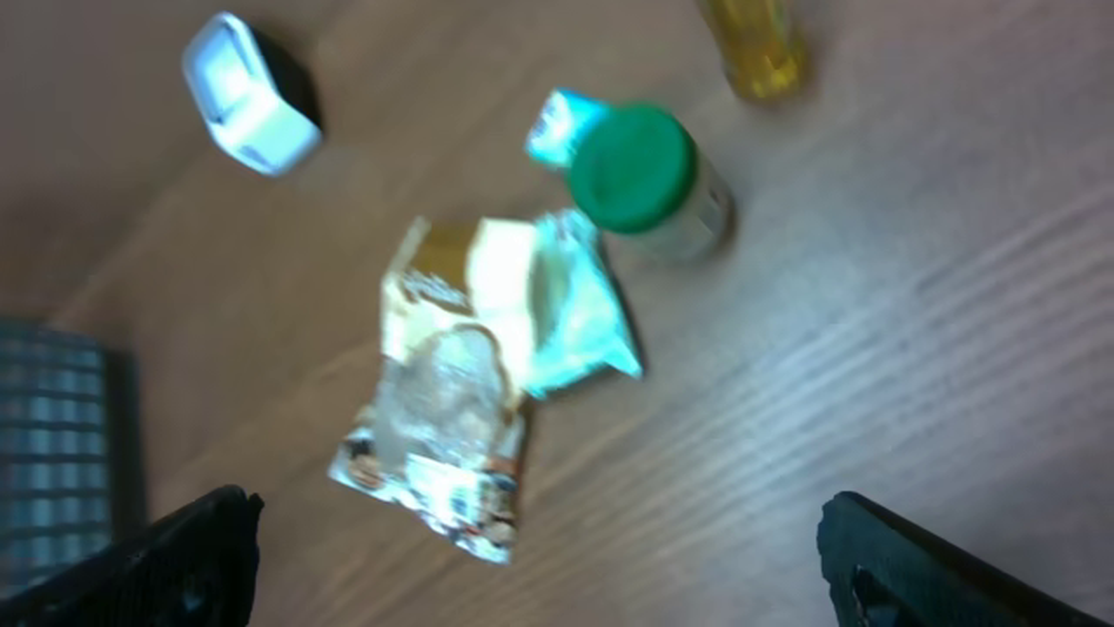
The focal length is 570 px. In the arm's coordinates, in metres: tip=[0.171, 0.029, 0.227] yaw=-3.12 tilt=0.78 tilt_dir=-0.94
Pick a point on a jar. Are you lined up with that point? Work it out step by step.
Jar: at (648, 188)
Going straight down, the gripper lands at: (777, 453)
Gap right in the picture ≈ -0.039 m
Gap up in the picture ≈ 0.128 m
Picture right, in the arm's axes = (cos(yaw), sin(yaw)) = (cos(-3.12), sin(-3.12)) = (-1.000, -0.022)
Picture up, in the arm's axes = (-sin(yaw), cos(yaw)) = (0.022, -1.000)
Move = gap right · picture right + gap up · picture up = -0.039 · (-1.000, -0.022) + 0.128 · (0.022, -1.000) = (0.042, -0.127) m
New position = tip + move = (0.171, 0.029) + (0.042, -0.127) = (0.213, -0.098) m
Distance to move = √(0.042² + (-0.127)²) = 0.134 m
Lined up (within 0.02 m)? 0.134 ≥ 0.02, so no
